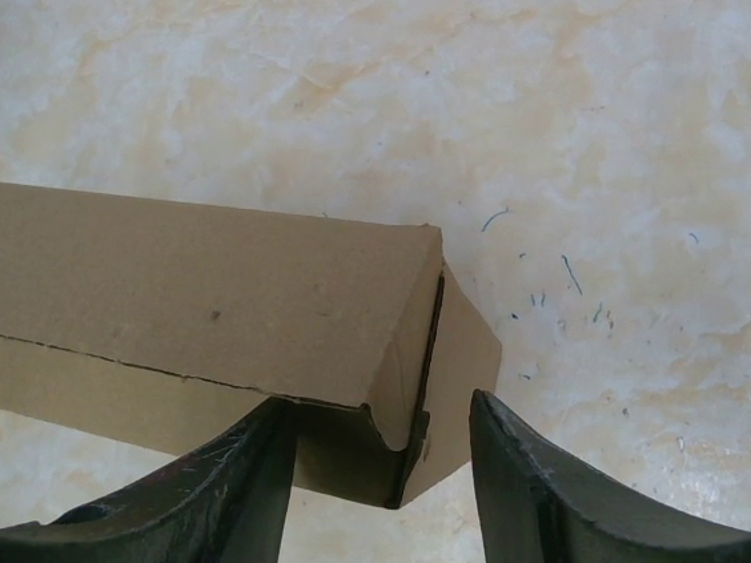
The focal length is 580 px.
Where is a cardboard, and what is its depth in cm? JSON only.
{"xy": [113, 316], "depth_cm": 13.8}
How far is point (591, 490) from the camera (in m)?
0.085
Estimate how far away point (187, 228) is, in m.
0.157
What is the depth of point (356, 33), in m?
0.380
